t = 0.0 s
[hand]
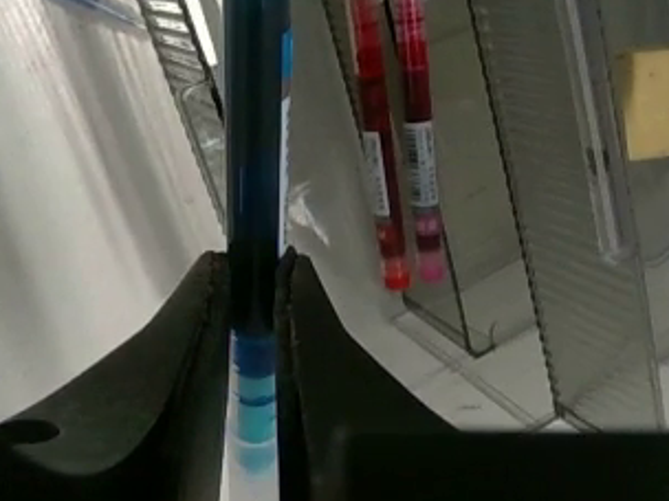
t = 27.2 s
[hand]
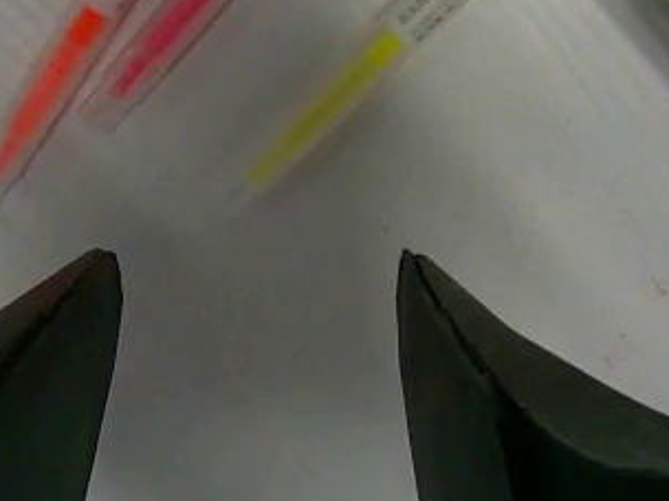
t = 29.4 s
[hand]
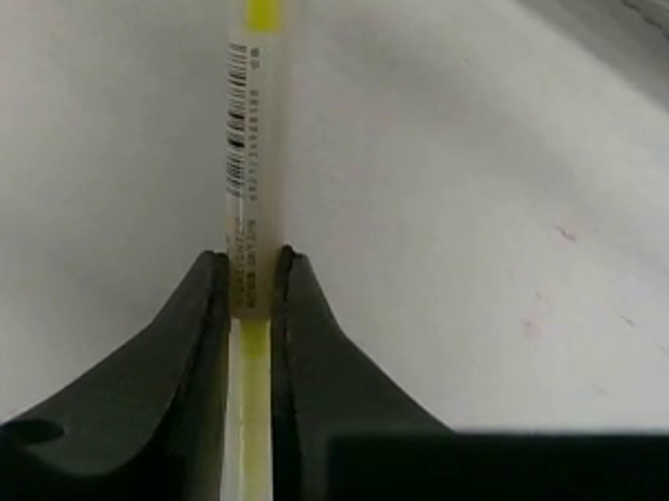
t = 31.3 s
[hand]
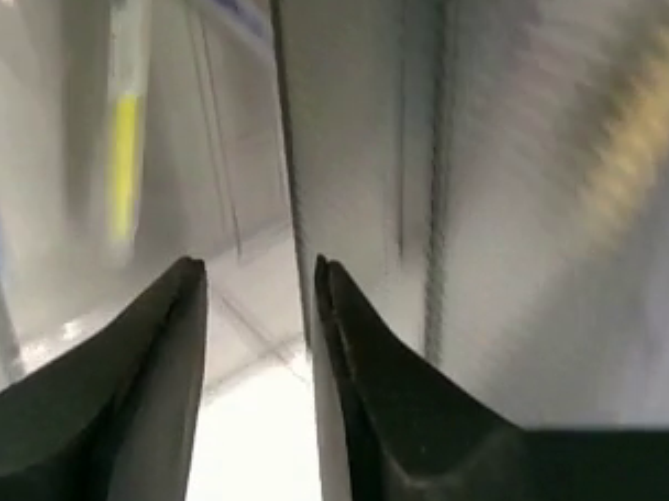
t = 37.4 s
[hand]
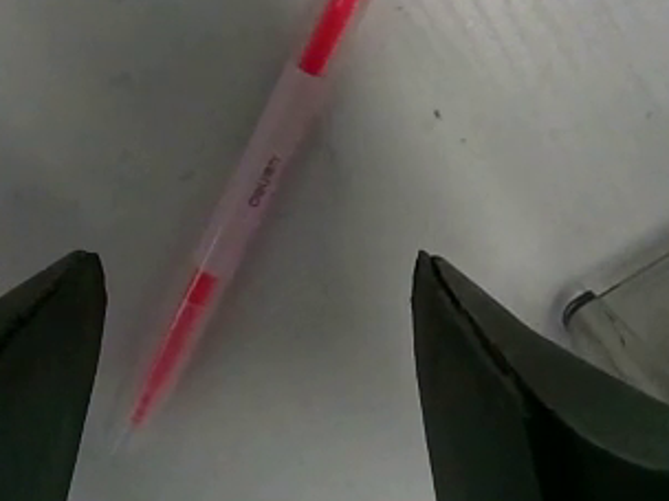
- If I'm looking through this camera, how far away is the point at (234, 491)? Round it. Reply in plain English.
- Around 22 centimetres.
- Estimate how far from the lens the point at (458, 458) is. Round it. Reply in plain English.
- It's 12 centimetres away.
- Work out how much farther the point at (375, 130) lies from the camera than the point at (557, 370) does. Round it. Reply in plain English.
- That's about 8 centimetres.
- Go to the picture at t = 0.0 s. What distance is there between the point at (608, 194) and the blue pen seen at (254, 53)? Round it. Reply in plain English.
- Estimated: 12 centimetres.
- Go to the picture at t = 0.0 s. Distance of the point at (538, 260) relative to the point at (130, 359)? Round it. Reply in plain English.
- Straight line: 18 centimetres.
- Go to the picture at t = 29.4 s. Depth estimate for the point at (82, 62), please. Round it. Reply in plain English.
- Maybe 16 centimetres.
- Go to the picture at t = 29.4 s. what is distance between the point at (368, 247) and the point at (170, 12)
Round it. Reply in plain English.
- Somewhere around 6 centimetres.
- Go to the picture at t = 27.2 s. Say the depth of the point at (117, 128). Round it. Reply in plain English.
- 19 centimetres, roughly.
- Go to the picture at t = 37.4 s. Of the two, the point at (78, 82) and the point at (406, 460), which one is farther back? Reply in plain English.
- Farther: the point at (406, 460)
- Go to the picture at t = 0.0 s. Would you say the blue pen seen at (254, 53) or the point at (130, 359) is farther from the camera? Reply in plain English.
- It would be the blue pen seen at (254, 53).
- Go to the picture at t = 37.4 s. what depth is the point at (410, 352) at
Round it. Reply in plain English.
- 21 centimetres or so.
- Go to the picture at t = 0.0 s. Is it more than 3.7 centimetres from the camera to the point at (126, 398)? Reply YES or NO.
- YES.
